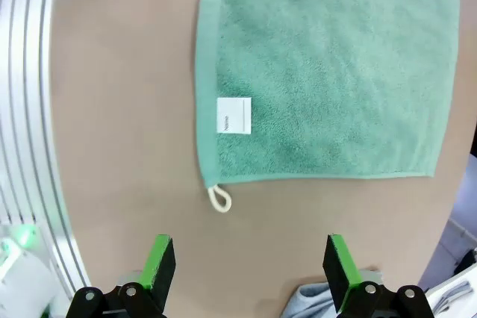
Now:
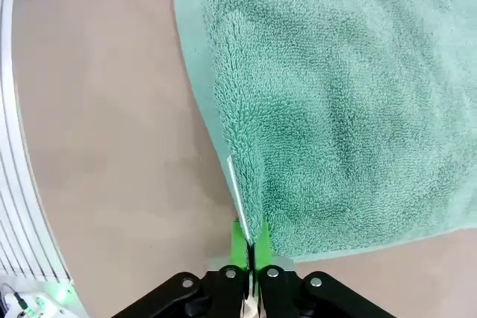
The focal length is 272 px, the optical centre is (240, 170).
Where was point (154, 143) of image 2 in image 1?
[152, 91]
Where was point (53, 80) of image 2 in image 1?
[82, 40]
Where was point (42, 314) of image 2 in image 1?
[7, 257]
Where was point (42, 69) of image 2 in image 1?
[74, 30]
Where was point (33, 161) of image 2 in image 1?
[52, 98]
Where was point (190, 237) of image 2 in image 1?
[166, 157]
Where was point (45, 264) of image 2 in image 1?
[12, 207]
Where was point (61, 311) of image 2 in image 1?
[24, 254]
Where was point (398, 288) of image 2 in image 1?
[308, 213]
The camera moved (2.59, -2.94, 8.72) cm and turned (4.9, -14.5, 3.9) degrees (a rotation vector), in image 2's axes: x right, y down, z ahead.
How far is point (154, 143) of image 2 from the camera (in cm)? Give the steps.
In image 1: (152, 91)
Lens distortion: too large to triangulate
Estimated depth: about 14.4 cm
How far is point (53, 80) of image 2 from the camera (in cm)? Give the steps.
In image 1: (82, 40)
Lens distortion: too large to triangulate
Estimated depth: about 13.1 cm
